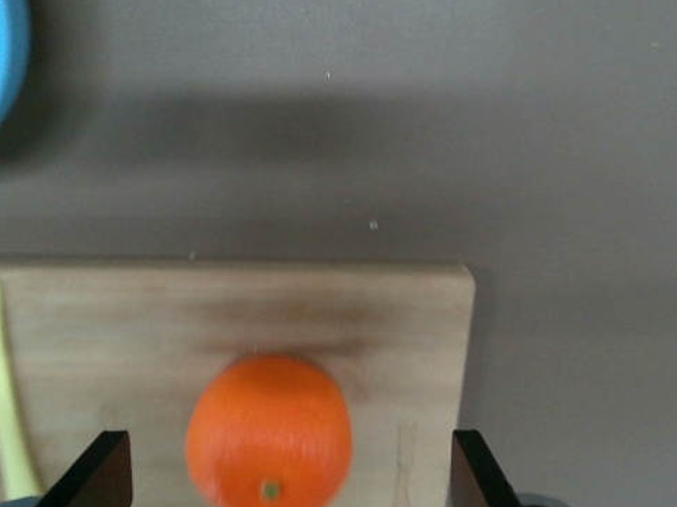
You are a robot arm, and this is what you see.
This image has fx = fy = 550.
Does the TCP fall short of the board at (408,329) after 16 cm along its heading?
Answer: no
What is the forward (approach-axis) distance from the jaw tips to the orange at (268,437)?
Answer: 0.05 m
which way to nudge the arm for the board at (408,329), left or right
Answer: right
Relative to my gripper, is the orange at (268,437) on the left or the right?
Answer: left
